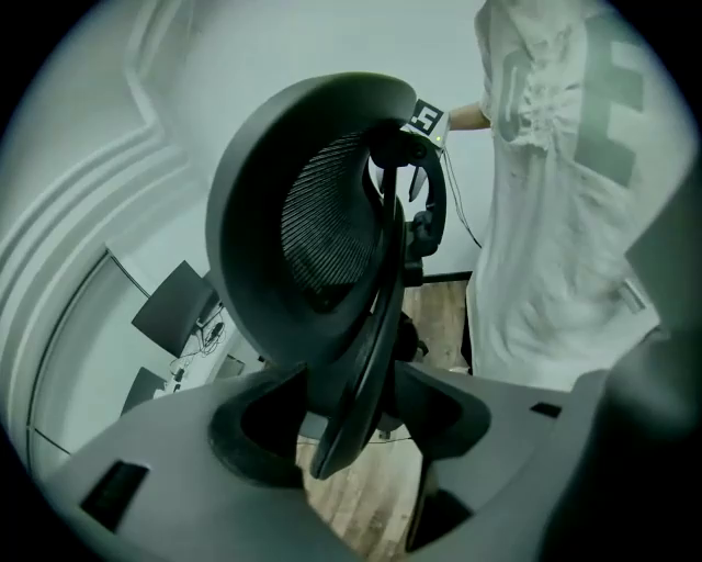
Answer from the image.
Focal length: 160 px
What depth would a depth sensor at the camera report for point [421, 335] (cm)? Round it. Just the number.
110
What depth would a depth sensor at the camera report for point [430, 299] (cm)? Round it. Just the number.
127
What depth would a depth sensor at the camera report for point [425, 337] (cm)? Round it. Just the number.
108
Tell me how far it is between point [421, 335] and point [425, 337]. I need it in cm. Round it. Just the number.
3
